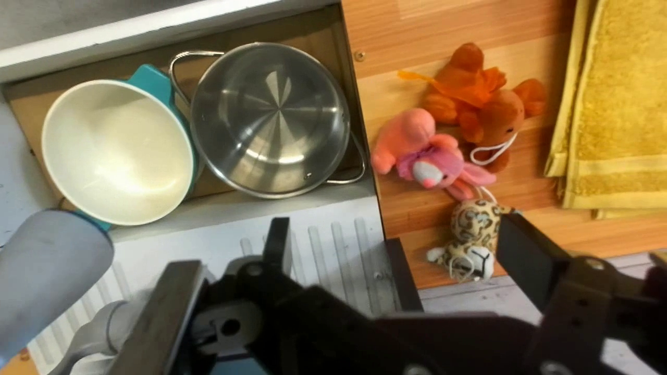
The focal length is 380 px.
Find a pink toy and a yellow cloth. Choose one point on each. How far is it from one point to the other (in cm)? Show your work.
Pink toy: pixel (424, 154), depth ≈ 24.7 cm
Yellow cloth: pixel (612, 163), depth ≈ 24.2 cm
Difference in the image plane ≈ 11.8 cm
Depth difference = 24.7 - 24.2 = 0.5 cm
Total distance = sqrt(difference in the image plane^2 + depth difference^2) = sqrt(11.8^2 + 0.5^2) = 11.8 cm
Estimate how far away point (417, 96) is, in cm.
26.6
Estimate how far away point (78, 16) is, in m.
0.819
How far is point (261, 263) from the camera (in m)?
0.117
